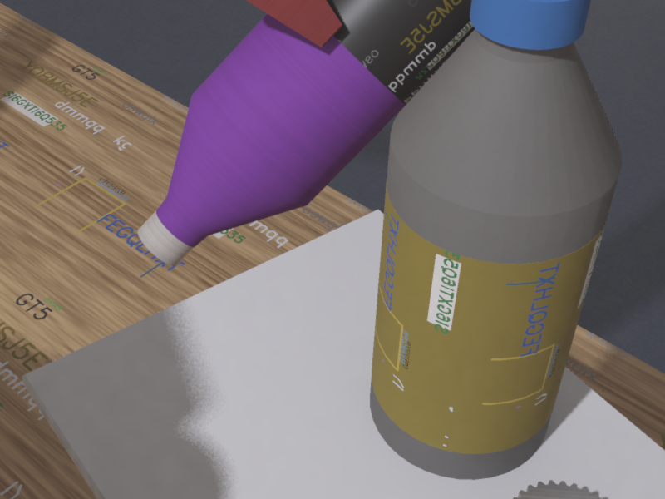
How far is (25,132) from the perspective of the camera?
3.131ft

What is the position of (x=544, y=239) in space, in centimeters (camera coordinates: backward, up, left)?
(-26.0, 0.3, -5.8)

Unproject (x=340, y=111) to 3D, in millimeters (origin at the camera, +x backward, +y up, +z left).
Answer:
(-488, 71, -4)

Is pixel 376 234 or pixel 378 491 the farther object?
pixel 376 234

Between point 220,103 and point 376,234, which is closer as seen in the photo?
point 376,234

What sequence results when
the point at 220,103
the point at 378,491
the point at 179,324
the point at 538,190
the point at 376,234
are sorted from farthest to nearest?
the point at 220,103, the point at 376,234, the point at 179,324, the point at 378,491, the point at 538,190

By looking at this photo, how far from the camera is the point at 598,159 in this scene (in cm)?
26.0

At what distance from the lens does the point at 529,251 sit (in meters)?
0.262

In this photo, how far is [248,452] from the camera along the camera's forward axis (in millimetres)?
340

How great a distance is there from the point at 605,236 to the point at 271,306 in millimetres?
1637

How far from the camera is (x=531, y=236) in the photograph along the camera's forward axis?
25.9cm

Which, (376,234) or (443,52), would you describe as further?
(443,52)

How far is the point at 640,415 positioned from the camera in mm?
709

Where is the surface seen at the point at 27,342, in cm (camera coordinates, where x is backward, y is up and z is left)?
(-74.8, -7.2, 23.8)

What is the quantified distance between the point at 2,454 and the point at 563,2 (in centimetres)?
56.0

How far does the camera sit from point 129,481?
0.330 metres

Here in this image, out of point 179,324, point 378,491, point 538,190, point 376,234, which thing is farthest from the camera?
point 376,234

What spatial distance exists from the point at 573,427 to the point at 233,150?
0.748ft

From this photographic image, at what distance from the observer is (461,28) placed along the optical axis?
489mm

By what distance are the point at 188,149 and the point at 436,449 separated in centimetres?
24.9

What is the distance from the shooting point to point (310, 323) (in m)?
0.388

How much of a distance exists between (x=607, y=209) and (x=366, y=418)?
12.7 cm

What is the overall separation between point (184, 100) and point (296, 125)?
182.2 centimetres
